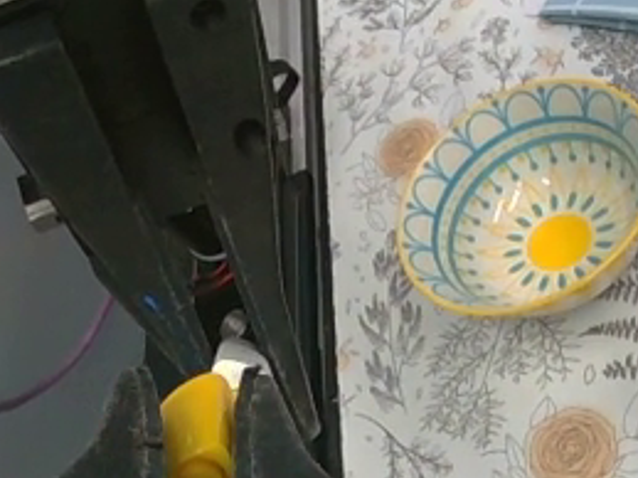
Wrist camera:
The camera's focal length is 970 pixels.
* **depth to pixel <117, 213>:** 22.4 centimeters.
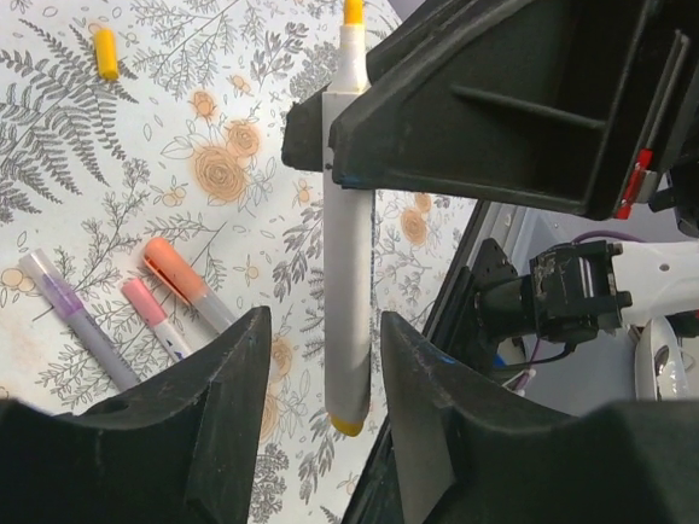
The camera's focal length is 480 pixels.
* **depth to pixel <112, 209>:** 28.6 centimeters.
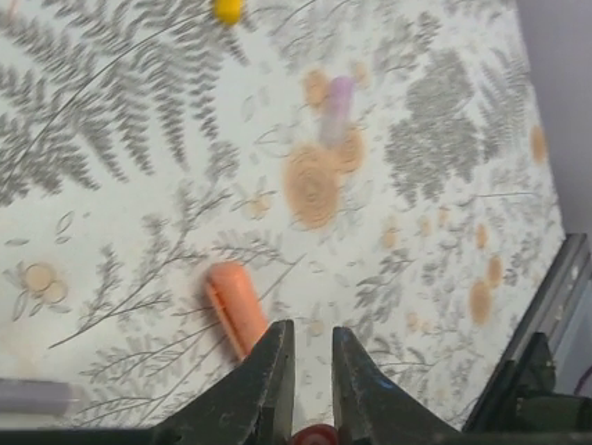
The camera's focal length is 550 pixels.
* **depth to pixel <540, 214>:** 56.1 centimeters.
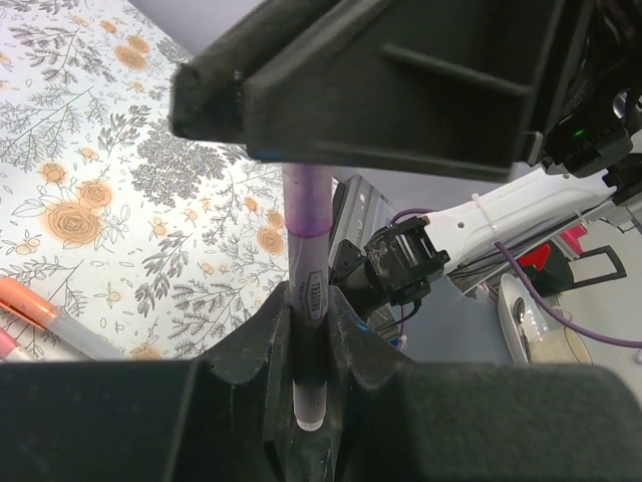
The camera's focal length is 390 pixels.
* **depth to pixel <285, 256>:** 50.3 centimeters.
